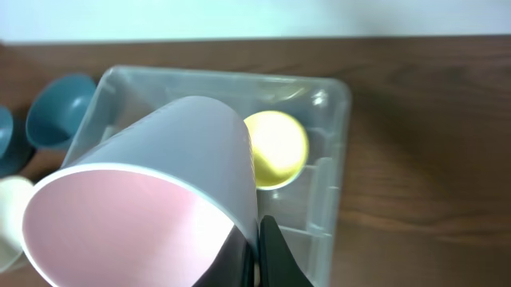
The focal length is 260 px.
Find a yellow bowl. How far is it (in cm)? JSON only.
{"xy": [279, 142], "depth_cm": 40.4}
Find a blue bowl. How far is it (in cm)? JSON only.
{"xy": [62, 100], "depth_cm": 57.6}
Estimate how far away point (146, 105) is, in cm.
47.7
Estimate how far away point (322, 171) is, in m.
0.427
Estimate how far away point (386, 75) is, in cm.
45.9
